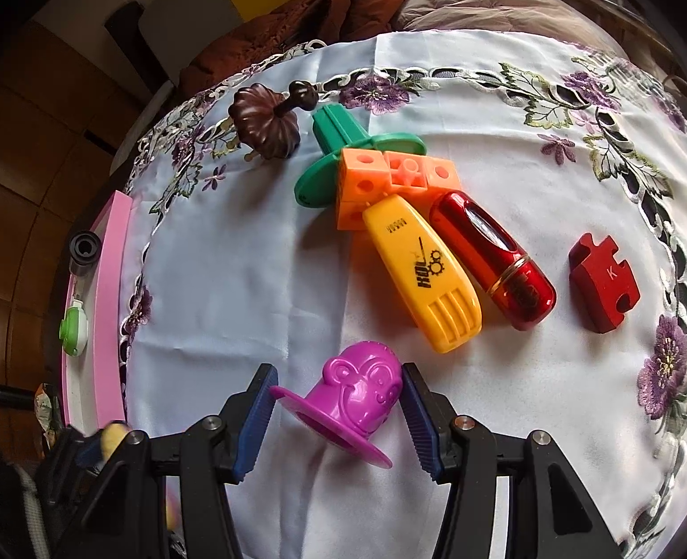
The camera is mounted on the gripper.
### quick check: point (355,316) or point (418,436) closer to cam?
Point (418,436)

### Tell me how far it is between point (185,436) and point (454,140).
19.6cm

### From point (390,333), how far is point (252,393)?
6.7cm

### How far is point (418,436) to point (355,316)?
6.5cm

